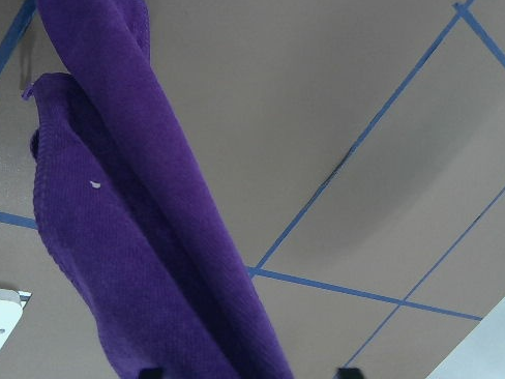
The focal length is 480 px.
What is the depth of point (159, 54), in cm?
40.1
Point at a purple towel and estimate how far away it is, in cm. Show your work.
Position in the image: (131, 228)
Opposite edges: (37, 221), (194, 159)
Size in pixels = sqrt((194 - 37)^2 + (221 - 159)^2) = 169 px
Physical size ≈ 7.3 cm
Depth = focal length * physical size / size in pixels = 480 * 7.3 / 169 = 20.7 cm
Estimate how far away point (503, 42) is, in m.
0.599
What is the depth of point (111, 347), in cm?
19.0
